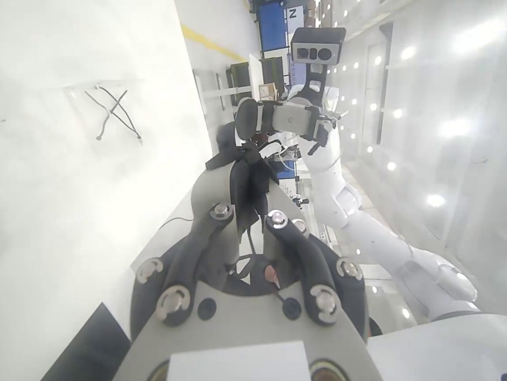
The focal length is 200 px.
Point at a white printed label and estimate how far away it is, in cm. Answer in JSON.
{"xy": [272, 373], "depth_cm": 4.8}
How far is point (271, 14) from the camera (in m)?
5.027
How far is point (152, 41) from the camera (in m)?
0.396
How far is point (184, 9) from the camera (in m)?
1.896
